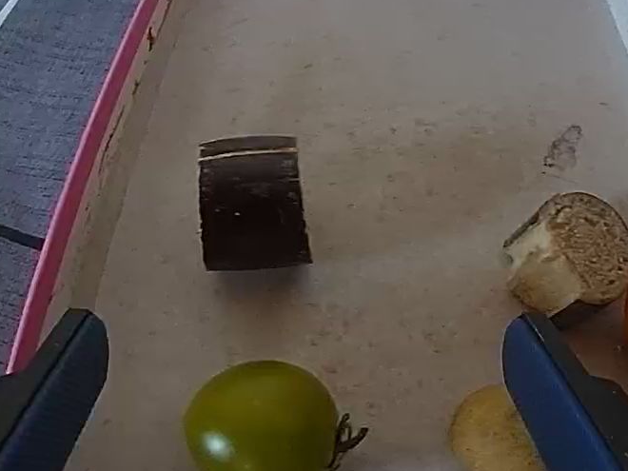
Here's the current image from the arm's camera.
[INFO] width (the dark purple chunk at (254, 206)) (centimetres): 2.5
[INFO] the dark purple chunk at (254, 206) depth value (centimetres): 13.5
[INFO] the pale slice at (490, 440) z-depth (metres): 0.113
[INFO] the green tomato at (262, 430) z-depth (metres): 0.107
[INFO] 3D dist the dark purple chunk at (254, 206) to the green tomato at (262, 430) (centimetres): 5.1
